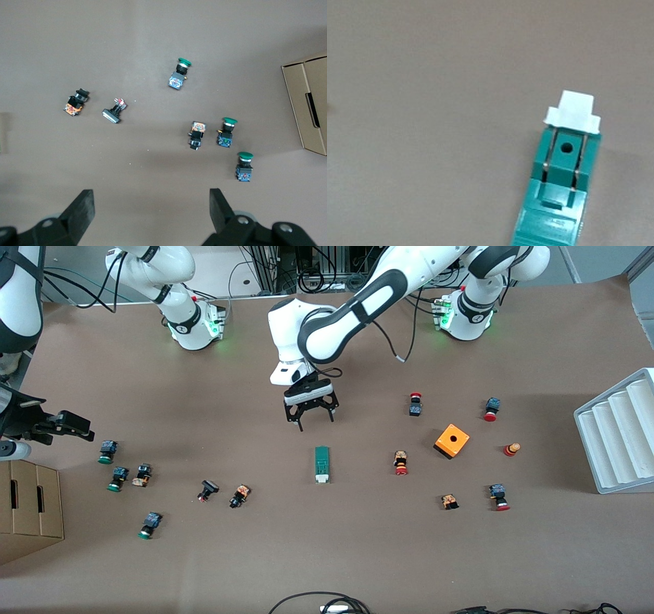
[request] Which has the larger depth value, pixel x=483, y=25 or the load switch at x=557, y=196?
[reply] pixel x=483, y=25
[request] What's the camera's distance to pixel x=643, y=156?
[reply] approx. 33.1 cm
[request] Give the depth of pixel x=556, y=242 relative to the camera.
[reply] approx. 28.1 cm
[request] Report the depth value at pixel x=335, y=55.
[reply] approx. 42.4 cm
[request] distance from pixel x=643, y=156 to pixel x=598, y=159?
[reply] approx. 3.8 cm
[request] Estimate the distance from the camera to pixel x=433, y=147.
[reply] approx. 36.3 cm
